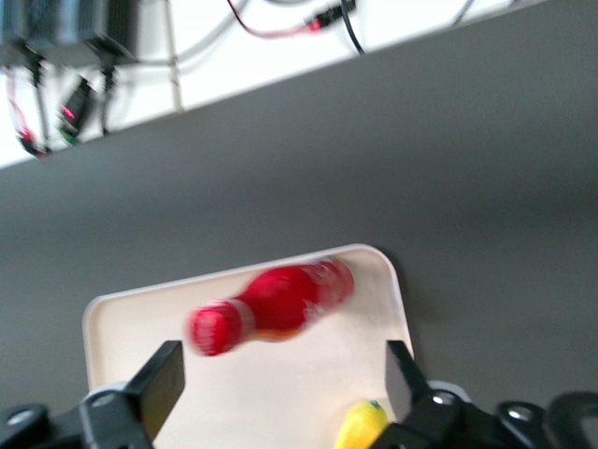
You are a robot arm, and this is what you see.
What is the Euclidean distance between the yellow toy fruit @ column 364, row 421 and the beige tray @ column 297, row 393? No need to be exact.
Approximately 75 mm.
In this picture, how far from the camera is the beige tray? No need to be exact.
Approximately 356 mm.
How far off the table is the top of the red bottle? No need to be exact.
Approximately 205 mm.
